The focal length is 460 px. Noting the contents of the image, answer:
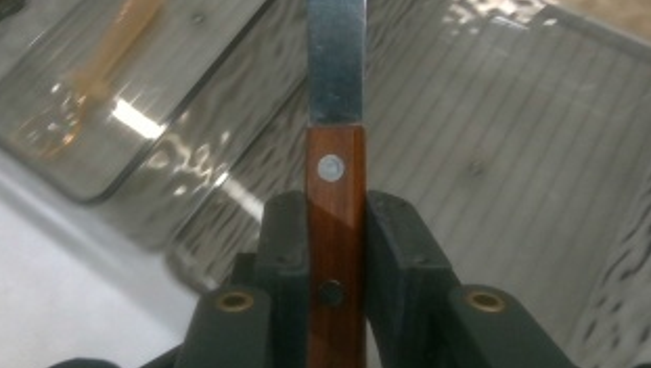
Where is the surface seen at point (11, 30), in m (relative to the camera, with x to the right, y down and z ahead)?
(-0.183, -0.090, 0.254)

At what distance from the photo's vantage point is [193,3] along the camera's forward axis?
27.8cm

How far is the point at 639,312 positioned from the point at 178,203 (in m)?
0.191

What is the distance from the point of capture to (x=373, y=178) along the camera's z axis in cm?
23.6

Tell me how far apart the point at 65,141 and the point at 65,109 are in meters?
0.019

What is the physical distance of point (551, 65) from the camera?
0.267 m

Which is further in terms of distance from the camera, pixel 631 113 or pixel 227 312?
pixel 631 113

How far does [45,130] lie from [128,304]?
0.110 m

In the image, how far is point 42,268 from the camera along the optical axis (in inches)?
8.45

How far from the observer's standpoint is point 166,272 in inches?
8.51

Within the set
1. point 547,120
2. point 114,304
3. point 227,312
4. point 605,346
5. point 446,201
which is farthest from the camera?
point 547,120

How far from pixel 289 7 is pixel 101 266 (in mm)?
153

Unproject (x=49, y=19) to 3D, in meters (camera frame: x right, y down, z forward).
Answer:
(-0.167, -0.099, 0.265)

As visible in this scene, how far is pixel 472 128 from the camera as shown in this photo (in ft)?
0.817

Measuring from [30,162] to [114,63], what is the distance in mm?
70

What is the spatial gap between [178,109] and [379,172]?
112 millimetres

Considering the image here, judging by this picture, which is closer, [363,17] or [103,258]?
[363,17]

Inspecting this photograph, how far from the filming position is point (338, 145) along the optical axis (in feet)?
0.286

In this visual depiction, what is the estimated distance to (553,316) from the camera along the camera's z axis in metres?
0.214

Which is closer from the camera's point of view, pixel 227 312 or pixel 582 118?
pixel 227 312

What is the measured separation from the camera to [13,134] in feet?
0.784

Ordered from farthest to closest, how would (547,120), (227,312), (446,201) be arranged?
(547,120), (446,201), (227,312)

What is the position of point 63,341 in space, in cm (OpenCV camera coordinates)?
(-12.2, 7.4, 20.2)
